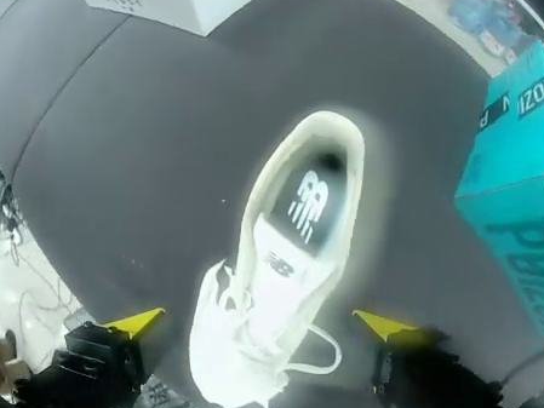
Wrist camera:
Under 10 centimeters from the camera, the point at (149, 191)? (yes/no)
No

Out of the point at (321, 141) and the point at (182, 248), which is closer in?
The point at (321, 141) is closer to the camera.

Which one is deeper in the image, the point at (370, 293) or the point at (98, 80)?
My answer is the point at (98, 80).

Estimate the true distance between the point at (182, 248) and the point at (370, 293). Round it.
approx 21 centimeters

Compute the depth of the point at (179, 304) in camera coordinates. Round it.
25 centimeters, roughly.

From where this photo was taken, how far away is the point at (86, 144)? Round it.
Around 28 centimeters.

